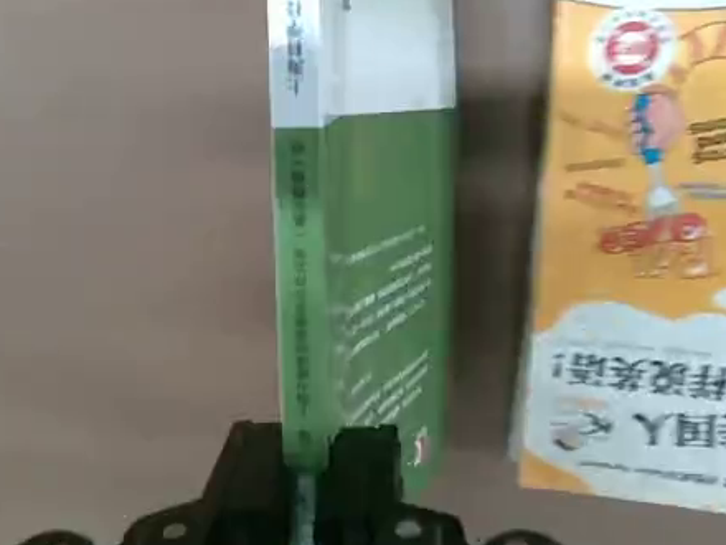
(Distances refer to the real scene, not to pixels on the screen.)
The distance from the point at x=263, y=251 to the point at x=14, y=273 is 16.6 cm.
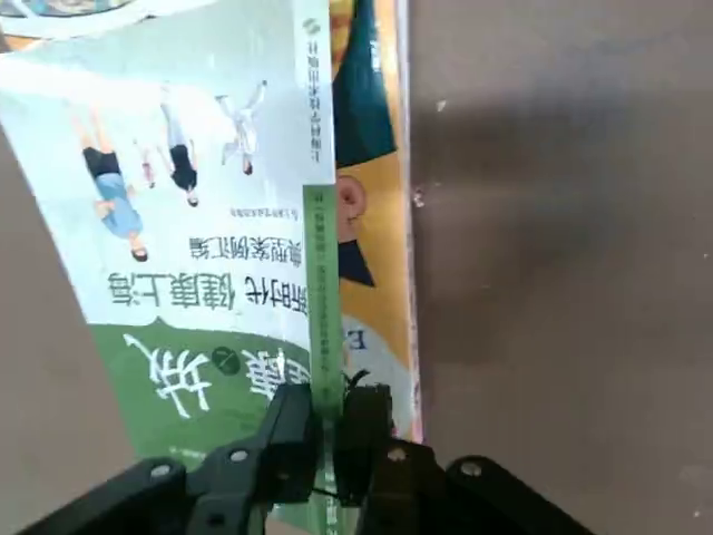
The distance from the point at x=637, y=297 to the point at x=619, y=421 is 6.8 cm.
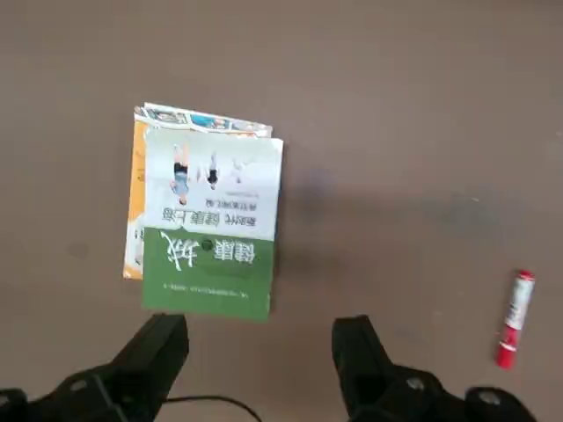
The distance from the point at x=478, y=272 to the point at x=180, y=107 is 46.6 cm.
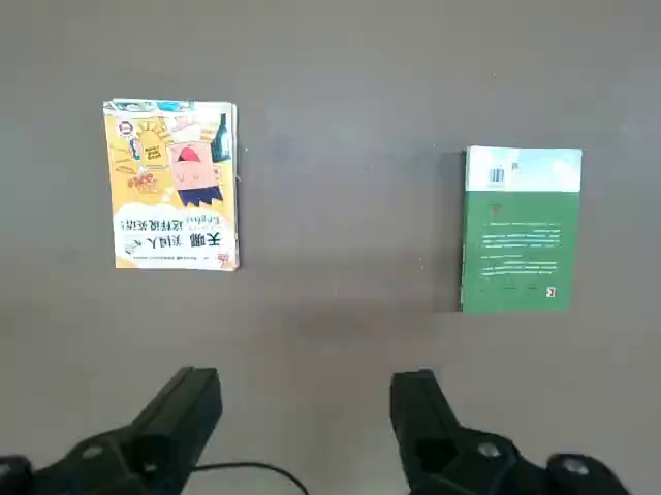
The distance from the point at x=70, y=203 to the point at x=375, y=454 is 61.3 cm.
